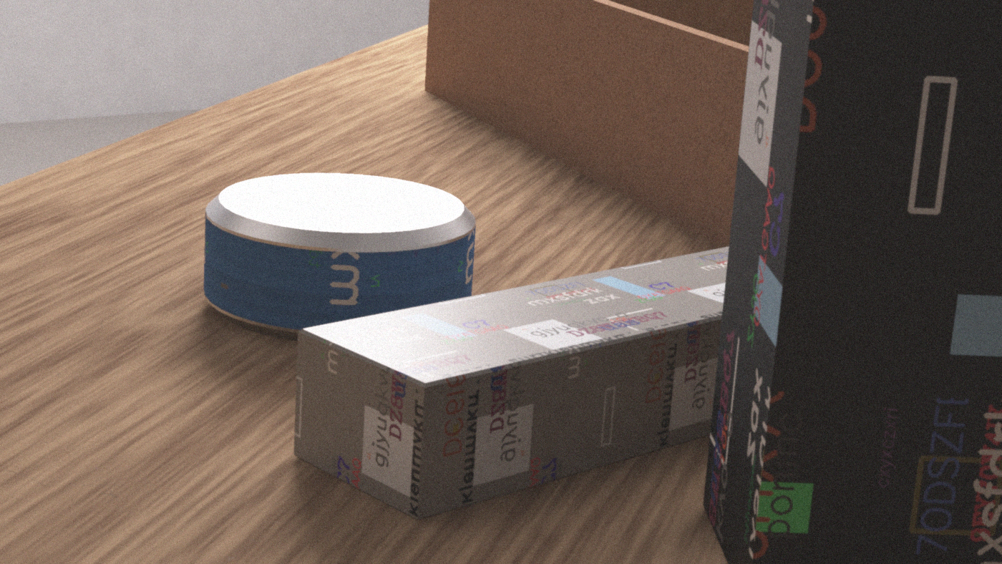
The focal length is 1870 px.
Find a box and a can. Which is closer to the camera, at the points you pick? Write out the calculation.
Box: pixel (512, 383), depth ≈ 44.8 cm
Can: pixel (333, 250), depth ≈ 54.9 cm
Comparison: 44.8 < 54.9
Closer to the camera: box
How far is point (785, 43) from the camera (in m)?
0.39
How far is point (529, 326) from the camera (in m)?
0.48
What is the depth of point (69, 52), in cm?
415.7
